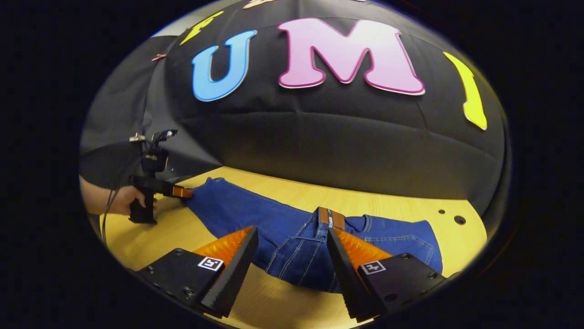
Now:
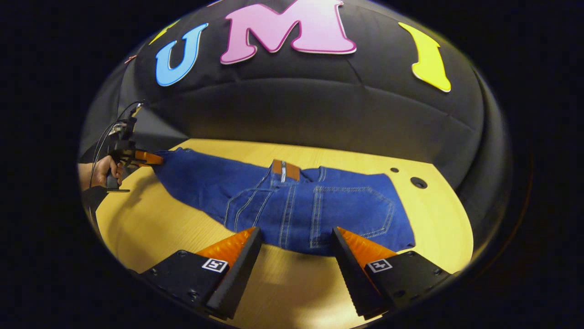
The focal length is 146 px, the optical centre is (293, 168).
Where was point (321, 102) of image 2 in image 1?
[387, 146]
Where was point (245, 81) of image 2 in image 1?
[307, 113]
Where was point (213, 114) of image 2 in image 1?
[260, 145]
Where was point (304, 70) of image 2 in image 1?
[374, 110]
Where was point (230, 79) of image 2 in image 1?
[288, 108]
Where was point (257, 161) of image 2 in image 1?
[313, 207]
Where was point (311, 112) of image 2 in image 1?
[375, 157]
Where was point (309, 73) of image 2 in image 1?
[380, 114]
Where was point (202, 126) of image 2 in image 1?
[242, 155]
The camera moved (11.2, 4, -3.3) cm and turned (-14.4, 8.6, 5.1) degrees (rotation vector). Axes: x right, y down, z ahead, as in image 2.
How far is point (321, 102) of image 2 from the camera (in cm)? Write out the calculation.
In image 1: (387, 146)
Lens distortion: too large to triangulate
Depth by eye ≈ 36.3 cm
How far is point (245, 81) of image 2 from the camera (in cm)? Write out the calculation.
In image 1: (307, 113)
Lens distortion: too large to triangulate
Depth by eye ≈ 35.2 cm
